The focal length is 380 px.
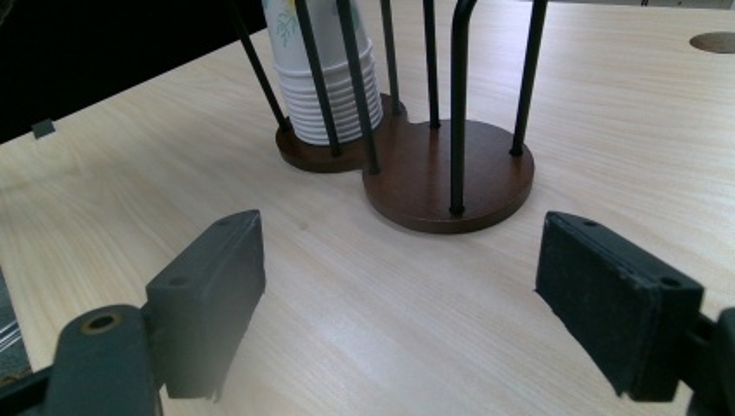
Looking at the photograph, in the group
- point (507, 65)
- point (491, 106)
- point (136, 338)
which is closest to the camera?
point (136, 338)

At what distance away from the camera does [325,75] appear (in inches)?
9.62

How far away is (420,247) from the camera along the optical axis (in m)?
0.21

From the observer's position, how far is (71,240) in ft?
0.87

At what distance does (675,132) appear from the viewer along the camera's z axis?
0.802 ft

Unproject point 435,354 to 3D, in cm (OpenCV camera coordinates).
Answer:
(3.0, 6.3, 16.1)

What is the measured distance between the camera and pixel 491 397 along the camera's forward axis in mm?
145

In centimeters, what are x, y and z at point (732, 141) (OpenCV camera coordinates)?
(22.4, -4.0, 22.9)

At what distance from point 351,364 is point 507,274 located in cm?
8.6

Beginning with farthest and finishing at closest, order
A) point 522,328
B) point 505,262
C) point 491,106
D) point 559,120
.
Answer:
point 491,106 → point 559,120 → point 505,262 → point 522,328

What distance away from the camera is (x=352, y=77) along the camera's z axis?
20.6 centimetres

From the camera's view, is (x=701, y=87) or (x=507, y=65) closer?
(x=701, y=87)

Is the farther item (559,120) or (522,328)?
(559,120)

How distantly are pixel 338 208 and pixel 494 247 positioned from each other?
98 millimetres

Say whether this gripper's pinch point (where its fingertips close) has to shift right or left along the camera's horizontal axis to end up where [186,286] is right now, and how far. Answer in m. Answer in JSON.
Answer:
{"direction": "left", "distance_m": 0.039}

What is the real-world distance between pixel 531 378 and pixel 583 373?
0.02 meters

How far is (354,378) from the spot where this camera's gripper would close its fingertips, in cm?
8.2

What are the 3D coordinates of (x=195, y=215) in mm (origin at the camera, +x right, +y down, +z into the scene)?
(-120, 6, 262)

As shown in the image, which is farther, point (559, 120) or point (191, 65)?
point (191, 65)

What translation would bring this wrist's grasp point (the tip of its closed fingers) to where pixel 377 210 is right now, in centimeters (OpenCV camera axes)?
(-0.2, -0.5, 12.3)

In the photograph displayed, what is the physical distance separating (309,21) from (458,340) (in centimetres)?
18.2

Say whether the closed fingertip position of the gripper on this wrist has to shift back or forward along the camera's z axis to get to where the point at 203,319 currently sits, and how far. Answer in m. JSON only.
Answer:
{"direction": "back", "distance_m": 0.048}

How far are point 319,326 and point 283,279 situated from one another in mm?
38

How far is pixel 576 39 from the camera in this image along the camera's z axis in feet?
1.23

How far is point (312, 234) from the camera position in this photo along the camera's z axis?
22.9 centimetres

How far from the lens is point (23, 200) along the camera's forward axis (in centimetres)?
31.7

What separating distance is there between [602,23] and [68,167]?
550 mm
